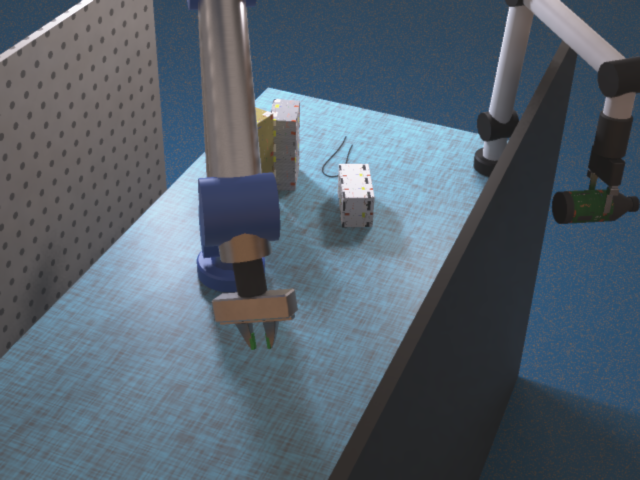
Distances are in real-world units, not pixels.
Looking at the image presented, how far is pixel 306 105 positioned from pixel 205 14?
0.946 m

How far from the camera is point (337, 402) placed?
68.58 inches

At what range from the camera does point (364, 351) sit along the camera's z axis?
184.6 centimetres

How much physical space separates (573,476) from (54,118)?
1.502 metres

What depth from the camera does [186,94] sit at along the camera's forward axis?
4.099 m

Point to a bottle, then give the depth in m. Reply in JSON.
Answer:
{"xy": [590, 206], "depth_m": 1.939}

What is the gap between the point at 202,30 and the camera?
1.627 meters

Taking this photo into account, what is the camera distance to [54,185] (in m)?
2.431

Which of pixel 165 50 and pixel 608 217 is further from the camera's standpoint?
pixel 165 50

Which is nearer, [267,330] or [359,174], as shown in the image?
[267,330]

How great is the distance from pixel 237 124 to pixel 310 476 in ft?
1.802

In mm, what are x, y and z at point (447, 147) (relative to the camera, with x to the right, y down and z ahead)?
(295, -214, 2419)

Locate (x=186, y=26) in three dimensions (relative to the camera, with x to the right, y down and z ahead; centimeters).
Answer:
(-58.7, -93.9, 460.5)

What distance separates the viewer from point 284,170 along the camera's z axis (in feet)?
7.302

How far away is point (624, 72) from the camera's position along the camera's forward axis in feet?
5.985

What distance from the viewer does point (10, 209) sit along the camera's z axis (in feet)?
7.516

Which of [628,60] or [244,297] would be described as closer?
[244,297]

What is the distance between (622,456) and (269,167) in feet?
3.908
